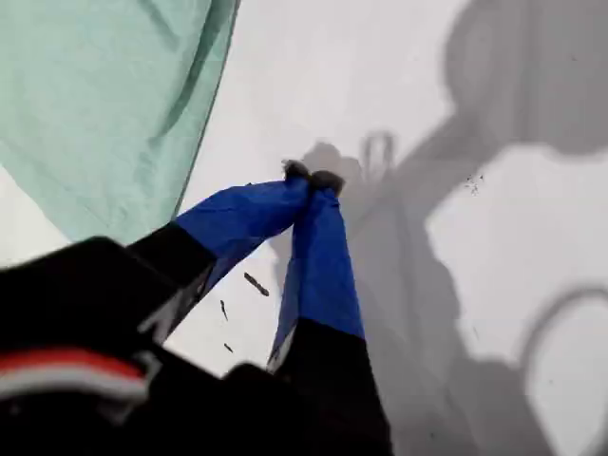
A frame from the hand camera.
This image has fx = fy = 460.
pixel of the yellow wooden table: not in this picture
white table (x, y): (532, 238)
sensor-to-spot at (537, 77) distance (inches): 5.3
